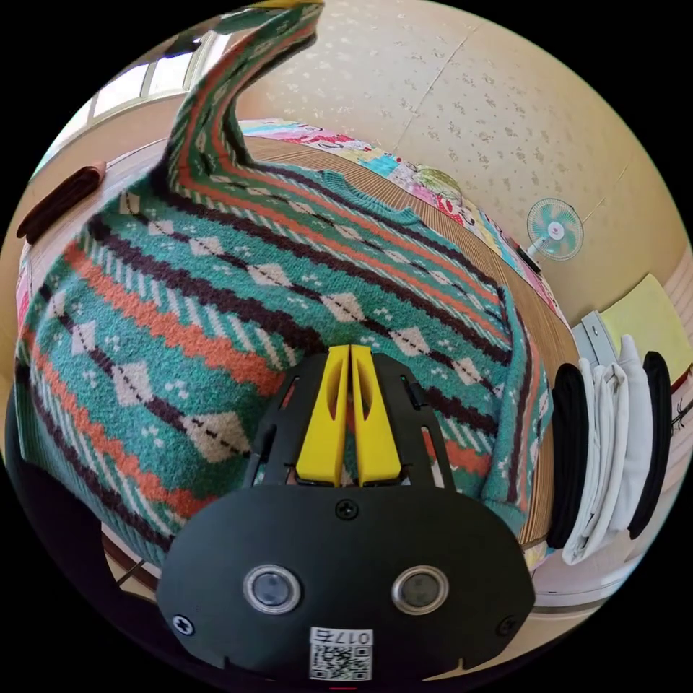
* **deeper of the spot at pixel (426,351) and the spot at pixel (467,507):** The spot at pixel (426,351)
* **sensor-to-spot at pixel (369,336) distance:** 7.4 inches
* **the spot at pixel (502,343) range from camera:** 9.9 inches
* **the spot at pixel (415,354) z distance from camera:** 7.7 inches
